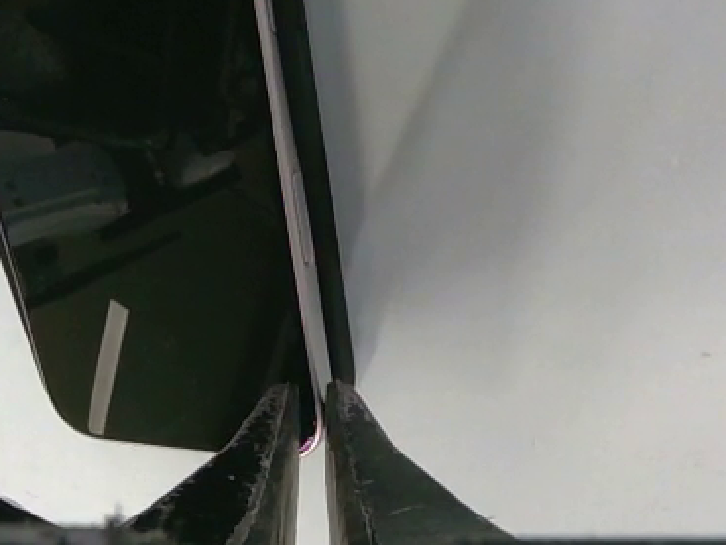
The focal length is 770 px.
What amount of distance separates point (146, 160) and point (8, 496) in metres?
0.12

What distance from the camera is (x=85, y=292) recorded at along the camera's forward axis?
0.531ft

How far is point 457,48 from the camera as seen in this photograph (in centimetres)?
13.8

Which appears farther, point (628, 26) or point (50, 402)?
point (50, 402)

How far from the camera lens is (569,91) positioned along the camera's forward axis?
136 millimetres

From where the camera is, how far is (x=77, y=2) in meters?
0.14

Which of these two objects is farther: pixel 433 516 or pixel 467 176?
pixel 467 176

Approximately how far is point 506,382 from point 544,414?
0.40 inches

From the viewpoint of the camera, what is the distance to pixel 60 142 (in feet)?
0.49

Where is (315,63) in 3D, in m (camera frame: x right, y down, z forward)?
(-0.009, -0.039, 0.145)

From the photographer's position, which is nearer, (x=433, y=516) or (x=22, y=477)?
(x=433, y=516)

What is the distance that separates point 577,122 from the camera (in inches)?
5.41

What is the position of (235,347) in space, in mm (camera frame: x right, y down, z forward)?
(-28, 15, 159)

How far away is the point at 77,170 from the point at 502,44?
8.6 centimetres

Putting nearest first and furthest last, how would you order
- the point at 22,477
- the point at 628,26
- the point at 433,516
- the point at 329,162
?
the point at 433,516 < the point at 628,26 < the point at 329,162 < the point at 22,477

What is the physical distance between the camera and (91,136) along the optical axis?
0.485 ft

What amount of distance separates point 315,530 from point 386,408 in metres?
0.04

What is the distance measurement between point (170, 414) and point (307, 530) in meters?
0.05

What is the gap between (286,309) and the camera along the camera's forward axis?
0.15 metres

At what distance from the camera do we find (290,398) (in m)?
0.13

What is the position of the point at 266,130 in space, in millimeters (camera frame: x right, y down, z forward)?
(-18, -26, 141)

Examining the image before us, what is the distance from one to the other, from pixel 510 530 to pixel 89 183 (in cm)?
11.8

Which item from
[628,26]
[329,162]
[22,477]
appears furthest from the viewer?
[22,477]
